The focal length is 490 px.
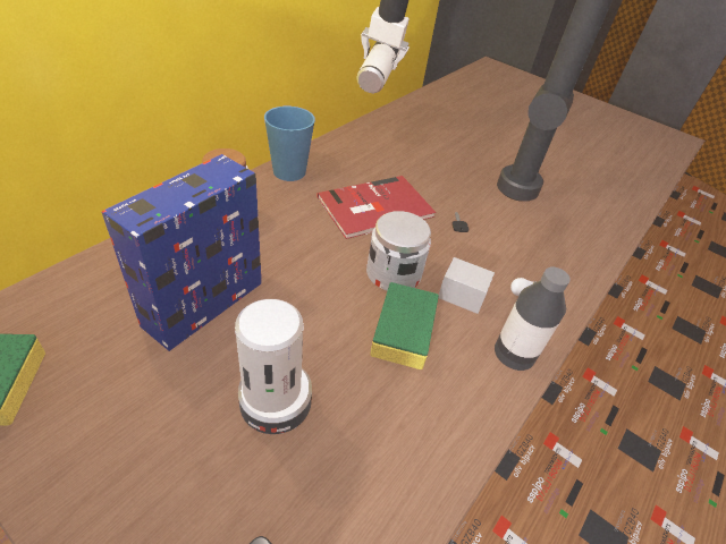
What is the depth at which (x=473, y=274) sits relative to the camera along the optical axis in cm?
72.1

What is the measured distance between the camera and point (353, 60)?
1328 millimetres

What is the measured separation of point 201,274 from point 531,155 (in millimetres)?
628

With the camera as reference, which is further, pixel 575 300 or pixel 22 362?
pixel 575 300

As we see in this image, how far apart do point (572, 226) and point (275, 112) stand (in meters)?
0.586

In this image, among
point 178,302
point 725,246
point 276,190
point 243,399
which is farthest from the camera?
point 725,246

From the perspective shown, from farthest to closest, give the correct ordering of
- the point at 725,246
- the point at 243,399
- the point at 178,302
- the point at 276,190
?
the point at 725,246 → the point at 276,190 → the point at 178,302 → the point at 243,399

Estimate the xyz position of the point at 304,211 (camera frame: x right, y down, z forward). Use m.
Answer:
(-0.102, -0.106, 0.859)

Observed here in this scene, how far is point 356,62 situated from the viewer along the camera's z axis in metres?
1.344

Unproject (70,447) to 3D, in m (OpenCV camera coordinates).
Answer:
(-0.315, 0.189, 0.528)

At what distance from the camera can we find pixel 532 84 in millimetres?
1371

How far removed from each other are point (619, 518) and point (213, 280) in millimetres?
1101

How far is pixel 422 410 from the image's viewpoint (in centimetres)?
60.6

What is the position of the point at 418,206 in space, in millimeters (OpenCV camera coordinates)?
(100, -118, 887)

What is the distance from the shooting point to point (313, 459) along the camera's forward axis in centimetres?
54.8

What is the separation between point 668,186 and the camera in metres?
1.055

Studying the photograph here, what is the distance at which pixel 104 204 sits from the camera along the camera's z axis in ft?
3.144

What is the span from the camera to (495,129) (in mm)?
1154

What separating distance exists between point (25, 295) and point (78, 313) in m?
0.083

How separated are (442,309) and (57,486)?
20.24 inches

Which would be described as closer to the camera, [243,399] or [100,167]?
[243,399]

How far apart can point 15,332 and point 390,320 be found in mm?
480

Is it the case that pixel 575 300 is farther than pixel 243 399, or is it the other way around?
pixel 575 300
